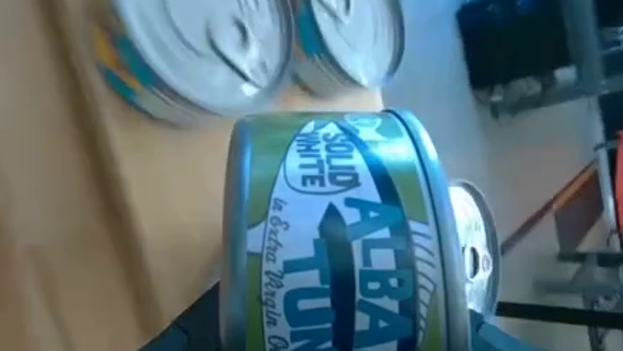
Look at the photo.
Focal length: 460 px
lens-to-spot at pixel column 344, row 213 distance: 2.7 inches
the spot at pixel column 344, row 213 to the green-labelled tin located at column 338, row 283 dist: 0.4 inches
the spot at pixel column 26, row 306 camera depth: 7.3 inches
estimated depth of the green-labelled tin located at column 338, row 283: 2.6 inches
